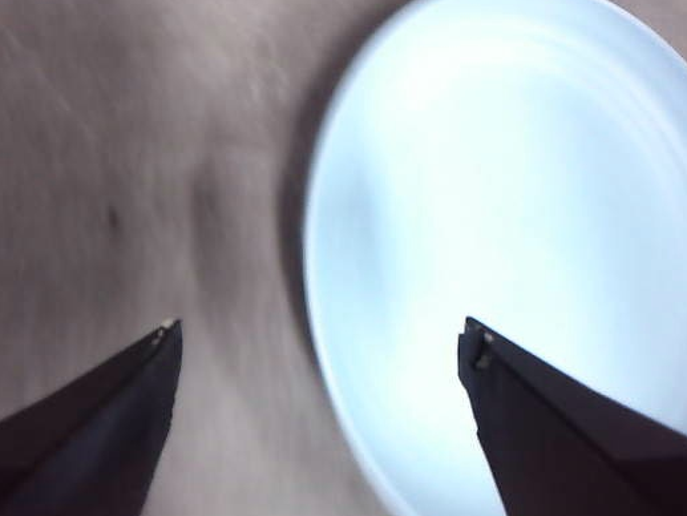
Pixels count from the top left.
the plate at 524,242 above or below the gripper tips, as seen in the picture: above
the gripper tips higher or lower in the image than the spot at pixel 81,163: lower
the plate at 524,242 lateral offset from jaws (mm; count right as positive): 75
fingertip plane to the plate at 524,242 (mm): 91
